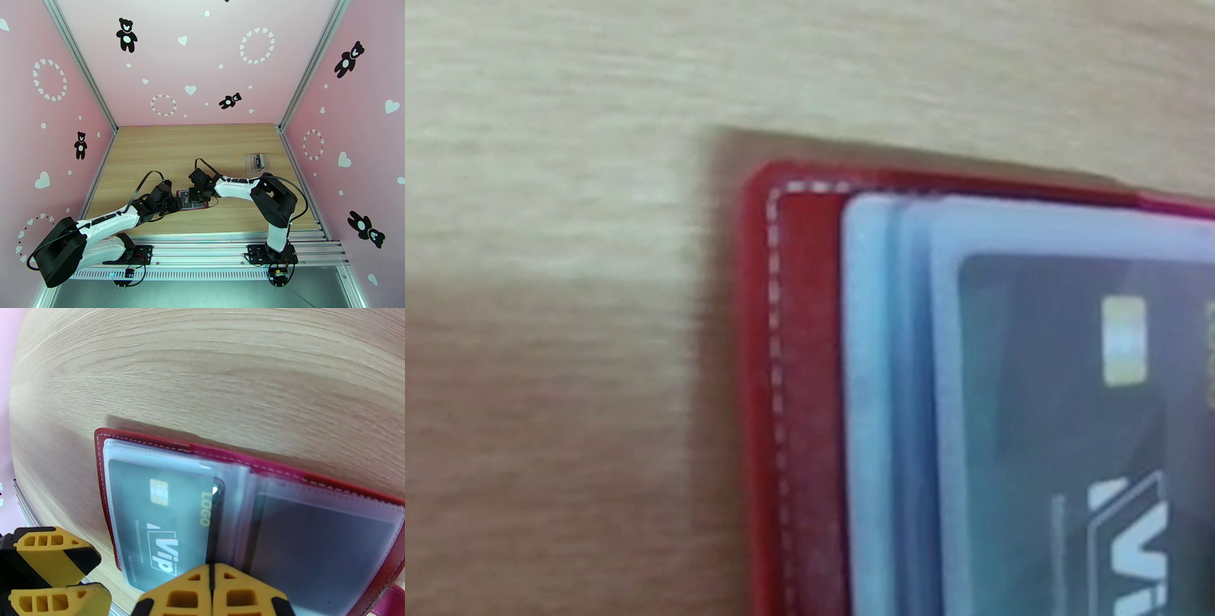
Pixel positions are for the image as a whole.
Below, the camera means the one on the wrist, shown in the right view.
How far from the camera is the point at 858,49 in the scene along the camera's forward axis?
113 mm

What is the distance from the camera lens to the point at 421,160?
93 mm

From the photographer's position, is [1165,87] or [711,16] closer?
[711,16]

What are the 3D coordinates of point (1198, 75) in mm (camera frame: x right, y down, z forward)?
(59, -39, 135)

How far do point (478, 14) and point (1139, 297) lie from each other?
0.289 ft

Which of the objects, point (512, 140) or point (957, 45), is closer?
point (512, 140)

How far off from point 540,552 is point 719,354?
0.030 meters

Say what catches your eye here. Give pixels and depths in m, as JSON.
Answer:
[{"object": "dark credit card", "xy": [1088, 564], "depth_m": 0.109}, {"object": "card holder", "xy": [786, 496], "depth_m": 0.102}]

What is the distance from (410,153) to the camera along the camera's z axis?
93mm

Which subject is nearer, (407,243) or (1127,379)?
(407,243)

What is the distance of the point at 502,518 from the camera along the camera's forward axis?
9.4 centimetres

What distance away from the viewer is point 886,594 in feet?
0.336

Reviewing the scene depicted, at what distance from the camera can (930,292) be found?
10.2cm

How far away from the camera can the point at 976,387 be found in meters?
0.102

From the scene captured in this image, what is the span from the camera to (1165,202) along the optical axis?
0.130 m

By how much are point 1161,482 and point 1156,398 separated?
0.037 feet

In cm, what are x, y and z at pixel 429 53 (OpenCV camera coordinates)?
(-4.3, -2.9, 9.4)

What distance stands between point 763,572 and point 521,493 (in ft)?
0.095
